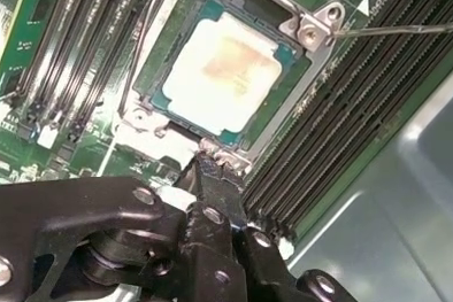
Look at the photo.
I'd like to know which is nearer the camera: the cpu or the thin locking lever. Format: JSON -> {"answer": "thin locking lever"}
Could a parallel gripper set to 33 millimetres close around the cpu? Format: JSON -> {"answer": false}
